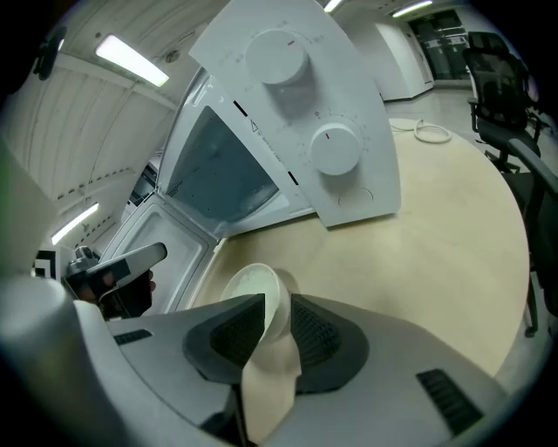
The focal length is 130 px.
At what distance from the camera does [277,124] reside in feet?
0.296

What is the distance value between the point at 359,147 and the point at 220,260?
0.378 metres

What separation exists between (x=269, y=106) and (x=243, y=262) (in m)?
0.261

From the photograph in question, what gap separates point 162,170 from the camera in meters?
0.212

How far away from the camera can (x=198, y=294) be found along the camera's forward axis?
0.311 meters

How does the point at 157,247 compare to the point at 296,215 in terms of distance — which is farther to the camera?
the point at 296,215

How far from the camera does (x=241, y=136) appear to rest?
134mm

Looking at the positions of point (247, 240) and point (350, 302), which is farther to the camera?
point (247, 240)

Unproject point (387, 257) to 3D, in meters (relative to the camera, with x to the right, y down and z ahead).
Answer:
(0.117, 0.030, 0.113)

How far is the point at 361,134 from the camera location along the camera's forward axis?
0.242ft

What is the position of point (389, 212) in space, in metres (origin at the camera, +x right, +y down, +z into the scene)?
(0.125, -0.019, 0.119)

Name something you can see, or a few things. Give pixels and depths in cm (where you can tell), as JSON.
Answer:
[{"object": "control panel", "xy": [323, 132], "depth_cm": 7.7}, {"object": "bowl", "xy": [251, 281]}]

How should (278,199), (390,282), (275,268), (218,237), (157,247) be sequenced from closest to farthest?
1. (390,282)
2. (157,247)
3. (275,268)
4. (278,199)
5. (218,237)

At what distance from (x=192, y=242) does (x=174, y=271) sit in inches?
3.61

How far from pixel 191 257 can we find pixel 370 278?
395 mm

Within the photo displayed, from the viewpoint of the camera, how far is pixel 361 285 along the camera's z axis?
4.57 inches

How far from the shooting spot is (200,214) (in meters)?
0.356

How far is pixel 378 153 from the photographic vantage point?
8.0cm
